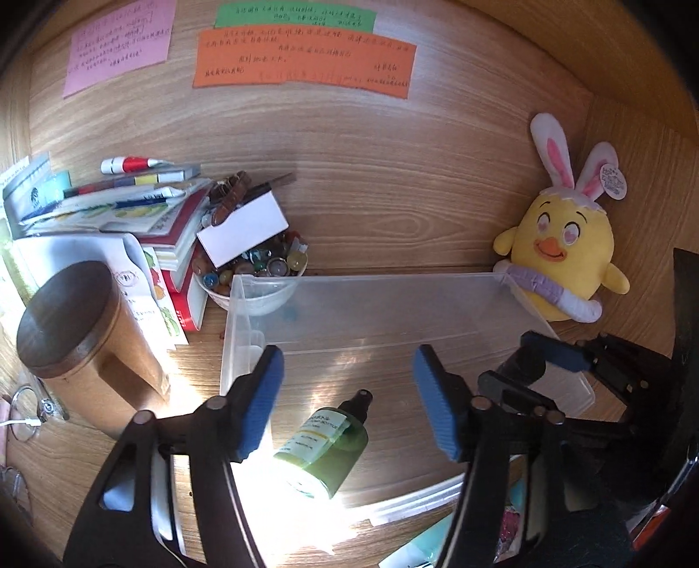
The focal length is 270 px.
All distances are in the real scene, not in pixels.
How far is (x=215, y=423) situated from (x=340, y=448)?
90mm

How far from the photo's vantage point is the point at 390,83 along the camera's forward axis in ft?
0.686

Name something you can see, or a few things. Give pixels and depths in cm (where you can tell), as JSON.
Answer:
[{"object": "clear bin", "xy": [458, 301]}, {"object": "wooden canister", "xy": [83, 332]}, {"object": "plush chick", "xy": [563, 257], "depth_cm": 24.4}, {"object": "wooden desk", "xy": [393, 196], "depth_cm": 29.4}, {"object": "green bottle", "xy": [326, 450], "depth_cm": 12.5}]

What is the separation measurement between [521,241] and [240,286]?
0.342m

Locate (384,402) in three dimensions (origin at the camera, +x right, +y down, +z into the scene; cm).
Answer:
(2.8, 9.8, 20.5)

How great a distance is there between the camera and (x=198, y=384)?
0.618 ft

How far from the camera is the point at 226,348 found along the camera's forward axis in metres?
0.136

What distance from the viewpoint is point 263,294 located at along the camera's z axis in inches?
7.71

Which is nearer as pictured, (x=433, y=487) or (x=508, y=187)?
(x=433, y=487)

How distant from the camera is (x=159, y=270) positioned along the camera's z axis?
16.4cm

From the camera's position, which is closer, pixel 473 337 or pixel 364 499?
pixel 364 499

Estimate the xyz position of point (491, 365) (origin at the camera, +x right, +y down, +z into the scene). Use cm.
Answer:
(14.6, 8.6, 24.0)

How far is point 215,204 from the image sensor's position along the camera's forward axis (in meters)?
0.212

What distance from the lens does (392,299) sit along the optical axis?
225 mm

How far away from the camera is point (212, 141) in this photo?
21.0 centimetres

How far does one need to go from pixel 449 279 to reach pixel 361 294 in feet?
0.265

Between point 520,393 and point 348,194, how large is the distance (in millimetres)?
246

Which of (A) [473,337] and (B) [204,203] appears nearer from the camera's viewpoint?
(B) [204,203]
